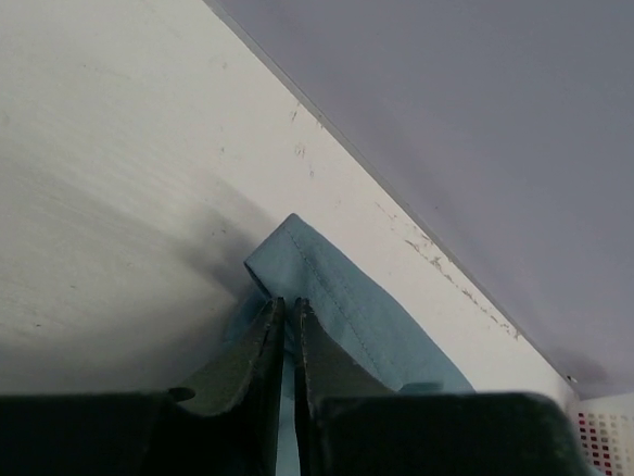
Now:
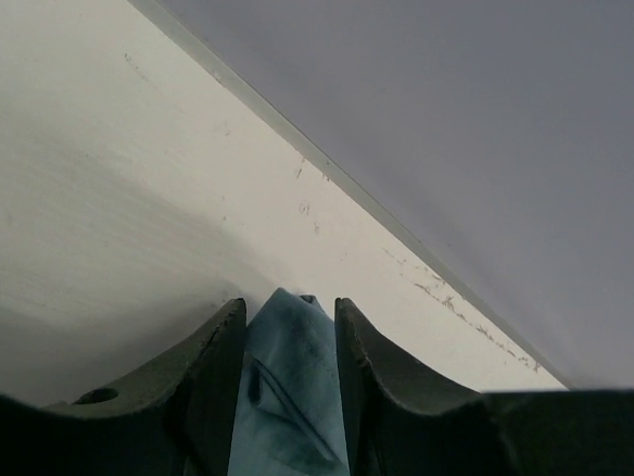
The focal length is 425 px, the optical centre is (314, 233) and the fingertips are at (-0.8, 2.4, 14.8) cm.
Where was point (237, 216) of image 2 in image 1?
[235, 150]
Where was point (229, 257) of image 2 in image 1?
[229, 189]
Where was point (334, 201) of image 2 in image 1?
[328, 148]
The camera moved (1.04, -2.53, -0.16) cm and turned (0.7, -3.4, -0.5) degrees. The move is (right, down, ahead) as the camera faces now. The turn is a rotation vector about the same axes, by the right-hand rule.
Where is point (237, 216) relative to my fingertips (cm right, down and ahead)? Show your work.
Same point in image 1: (235, 150)
Lens distortion: small
With the camera's turn undone = (235, 150) rotated by (-0.7, 3.4, 0.5) degrees = (262, 156)
Disparity in y = 156 − 216 = -60 px
Pixels from centre = 156 − 233 = -77 px
Depth = (focal length × move down − pixels from centre × move ahead) / disparity = (425 × (-2.53) − (-77) × (-0.16)) / (-60) = (-1075.25 − 12.32) / (-60) = -1087.57 / (-60) = 18.1 cm
Right of the camera = (x − centre x) × depth / focal length = (237 − 314) × 18.1 / 425 = -3.3 cm
Down from the camera = (y − centre y) × depth / focal length = (216 − 233) × 18.1 / 425 = -0.7 cm
From the fingertips = (right, down, depth) − fingertips = (-3.3, -0.7, 18.1) − (-0.8, 2.4, 14.8) = (-2.5, -3.1, 3.3) cm
Between the fingers? no
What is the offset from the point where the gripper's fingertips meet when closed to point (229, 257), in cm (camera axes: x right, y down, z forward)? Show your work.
Same point in image 1: (229, 189)
Lens distortion: small
With the camera's turn undone = (229, 189) rotated by (-0.7, 3.4, 0.5) degrees = (255, 194)
Disparity in y = 194 − 257 = -63 px
Pixels from centre = 194 − 233 = -39 px
Depth = (focal length × move down − pixels from centre × move ahead) / disparity = (425 × (-2.53) − (-39) × (-0.16)) / (-63) = (-1075.25 − 6.24) / (-63) = -1081.49 / (-63) = 17.2 cm
Right of the camera = (x − centre x) × depth / focal length = (229 − 314) × 17.2 / 425 = -3.4 cm
Down from the camera = (y − centre y) × depth / focal length = (257 − 233) × 17.2 / 425 = 1.0 cm
From the fingertips = (right, down, depth) − fingertips = (-3.4, 1.0, 17.2) − (-0.8, 2.4, 14.8) = (-2.6, -1.4, 2.4) cm
Between the fingers? no
